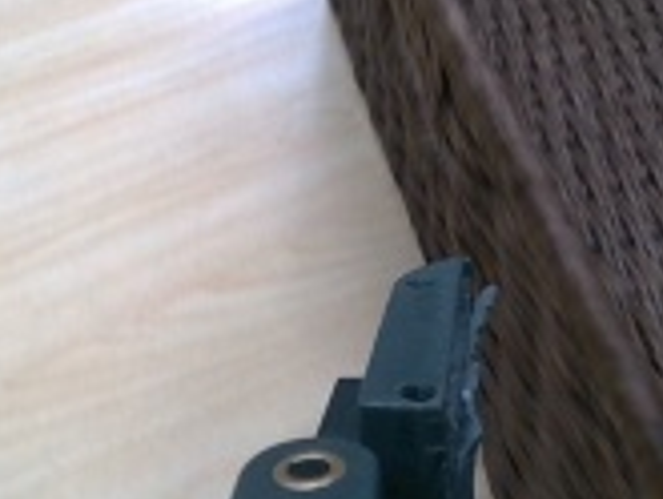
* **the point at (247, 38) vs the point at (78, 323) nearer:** point at (78, 323)
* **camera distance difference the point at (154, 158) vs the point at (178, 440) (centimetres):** 8
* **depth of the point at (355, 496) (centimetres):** 7
